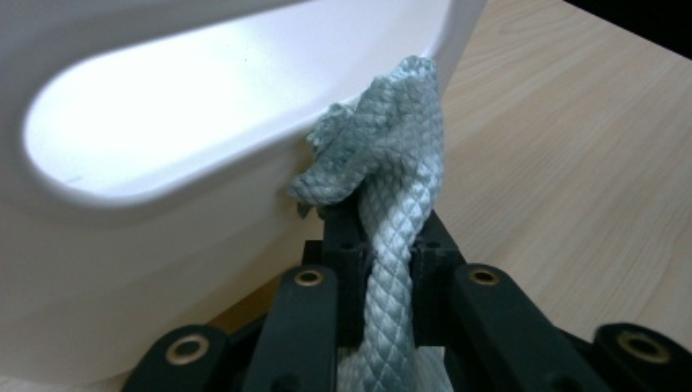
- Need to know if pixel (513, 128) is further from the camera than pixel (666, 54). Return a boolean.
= false
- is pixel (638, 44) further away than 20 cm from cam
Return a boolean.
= true
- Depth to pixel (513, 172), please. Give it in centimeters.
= 20.3
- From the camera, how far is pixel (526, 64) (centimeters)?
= 27.8
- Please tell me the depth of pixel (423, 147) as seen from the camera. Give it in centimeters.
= 8.6
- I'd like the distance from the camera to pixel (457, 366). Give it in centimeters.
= 6.8
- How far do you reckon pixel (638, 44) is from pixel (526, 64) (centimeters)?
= 13.9
